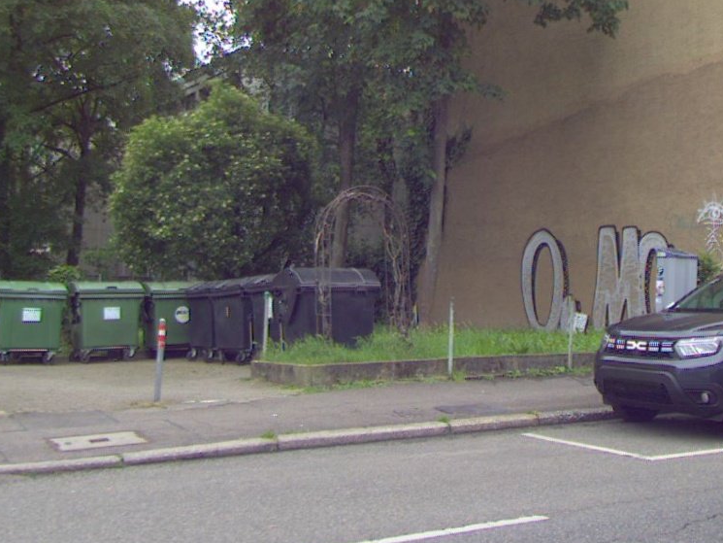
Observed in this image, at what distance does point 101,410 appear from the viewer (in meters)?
9.32

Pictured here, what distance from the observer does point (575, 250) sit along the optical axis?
1879 cm

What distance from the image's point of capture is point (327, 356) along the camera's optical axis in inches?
454

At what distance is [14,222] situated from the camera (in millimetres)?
31380

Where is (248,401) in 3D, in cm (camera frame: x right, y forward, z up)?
(-117, 1003, -130)

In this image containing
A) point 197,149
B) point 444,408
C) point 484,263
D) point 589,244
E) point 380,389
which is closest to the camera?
point 444,408

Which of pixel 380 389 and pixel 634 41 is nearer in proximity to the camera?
pixel 380 389

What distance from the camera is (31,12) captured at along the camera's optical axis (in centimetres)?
2847

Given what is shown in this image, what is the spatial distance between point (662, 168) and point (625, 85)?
5.99 ft

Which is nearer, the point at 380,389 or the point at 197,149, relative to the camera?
the point at 380,389

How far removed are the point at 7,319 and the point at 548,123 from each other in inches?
436

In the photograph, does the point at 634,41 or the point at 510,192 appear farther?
the point at 510,192

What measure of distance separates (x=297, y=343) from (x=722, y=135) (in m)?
8.38

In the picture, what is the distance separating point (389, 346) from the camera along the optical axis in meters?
12.2

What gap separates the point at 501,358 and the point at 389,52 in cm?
586

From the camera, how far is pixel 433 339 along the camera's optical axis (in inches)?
490

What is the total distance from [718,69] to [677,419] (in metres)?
8.19

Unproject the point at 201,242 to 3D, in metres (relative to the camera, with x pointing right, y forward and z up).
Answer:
(-3.80, 22.76, 0.67)

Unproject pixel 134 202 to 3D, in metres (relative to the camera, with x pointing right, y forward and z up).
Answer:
(-5.43, 22.87, 1.58)

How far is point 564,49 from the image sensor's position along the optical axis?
1925cm

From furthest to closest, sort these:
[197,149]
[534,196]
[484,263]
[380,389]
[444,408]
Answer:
[197,149] → [484,263] → [534,196] → [380,389] → [444,408]

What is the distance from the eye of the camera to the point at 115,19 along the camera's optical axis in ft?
90.8

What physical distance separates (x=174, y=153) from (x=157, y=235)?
76.1 inches
